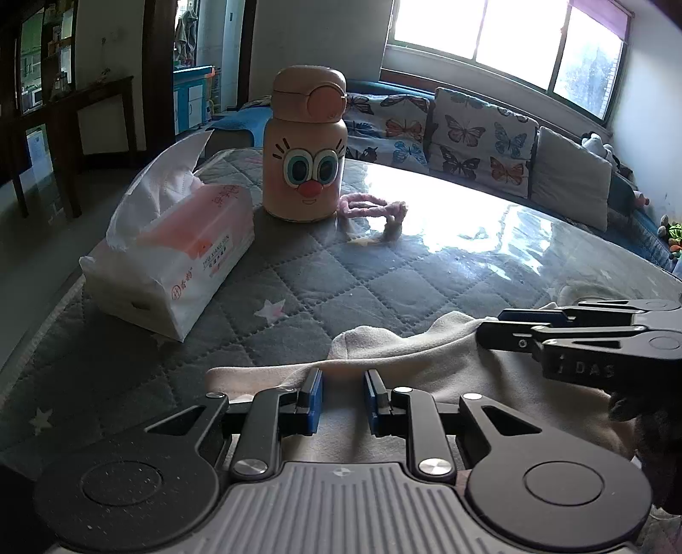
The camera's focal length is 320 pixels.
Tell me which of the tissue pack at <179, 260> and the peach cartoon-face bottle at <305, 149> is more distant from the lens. The peach cartoon-face bottle.
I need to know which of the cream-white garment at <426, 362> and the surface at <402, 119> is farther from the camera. The surface at <402, 119>.
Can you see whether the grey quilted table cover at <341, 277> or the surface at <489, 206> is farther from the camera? The surface at <489, 206>.
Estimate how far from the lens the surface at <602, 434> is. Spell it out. Fifteen centimetres.
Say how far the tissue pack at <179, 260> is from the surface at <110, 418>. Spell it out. Eleven centimetres.
